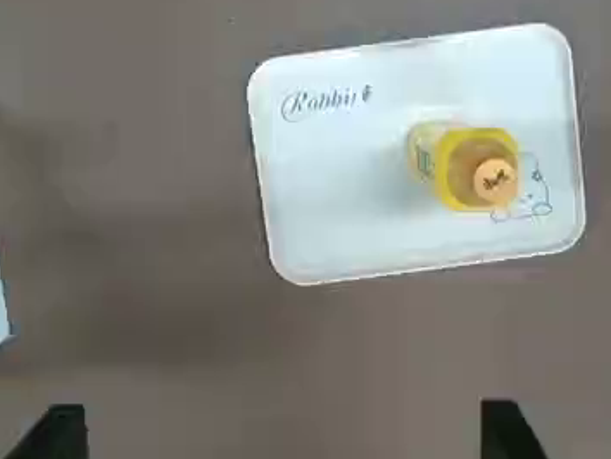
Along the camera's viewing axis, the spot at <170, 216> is sixty-six centimetres out.
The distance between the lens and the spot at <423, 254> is sixty-five centimetres.
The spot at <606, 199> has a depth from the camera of sixty-four centimetres.
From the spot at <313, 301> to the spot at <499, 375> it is twenty centimetres.
